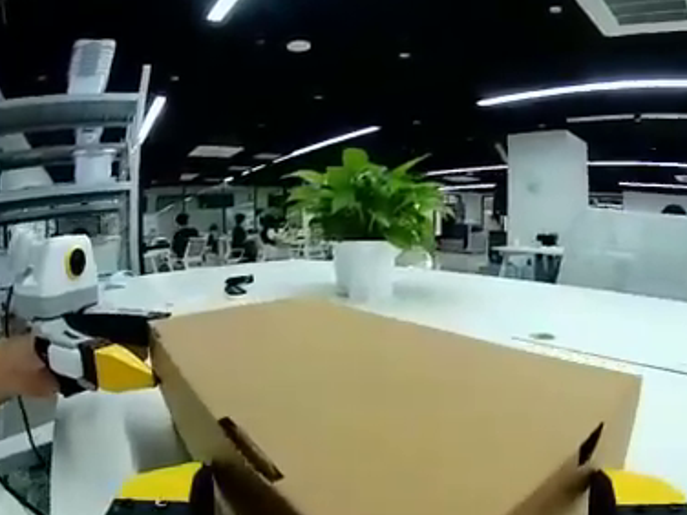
I'd like the distance from the camera to the point at (260, 223). (Unit: cm) Answer in JSON. Answer: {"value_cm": 559.1}
Find the depth of the point at (119, 291). (Unit: cm) Answer in JSON. Answer: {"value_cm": 109.1}
Give me the depth of the point at (508, 148). (Unit: cm) Answer in JSON. Answer: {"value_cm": 469.8}
Which is farther out, the point at (680, 399) or the point at (667, 318)? Answer in JSON. Answer: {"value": "point at (667, 318)"}
